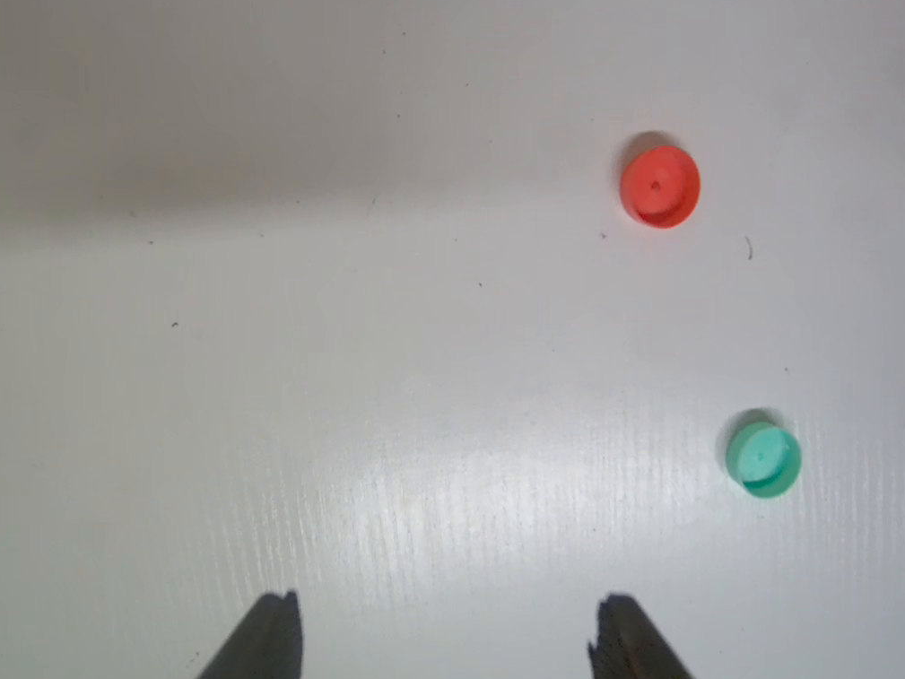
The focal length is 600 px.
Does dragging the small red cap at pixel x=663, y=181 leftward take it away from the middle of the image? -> No
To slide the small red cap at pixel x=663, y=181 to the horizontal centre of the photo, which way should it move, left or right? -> Left
